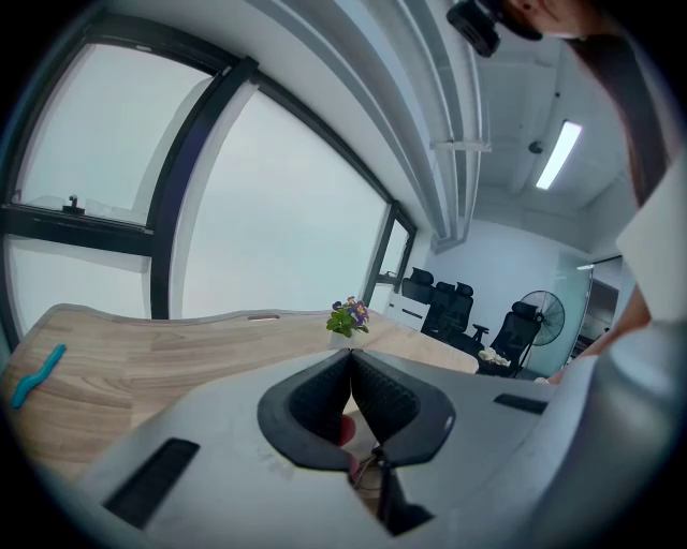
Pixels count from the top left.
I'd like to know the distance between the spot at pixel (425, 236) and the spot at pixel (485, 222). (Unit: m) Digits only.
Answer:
1.64
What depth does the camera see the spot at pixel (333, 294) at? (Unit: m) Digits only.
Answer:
1.43
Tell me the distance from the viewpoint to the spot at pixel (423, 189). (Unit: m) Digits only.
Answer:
1.54
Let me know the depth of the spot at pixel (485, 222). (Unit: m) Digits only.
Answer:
2.55
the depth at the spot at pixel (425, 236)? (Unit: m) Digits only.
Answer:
2.29
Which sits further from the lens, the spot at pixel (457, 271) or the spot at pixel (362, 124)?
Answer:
spot at pixel (457, 271)
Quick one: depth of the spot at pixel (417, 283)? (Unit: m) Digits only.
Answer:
1.86
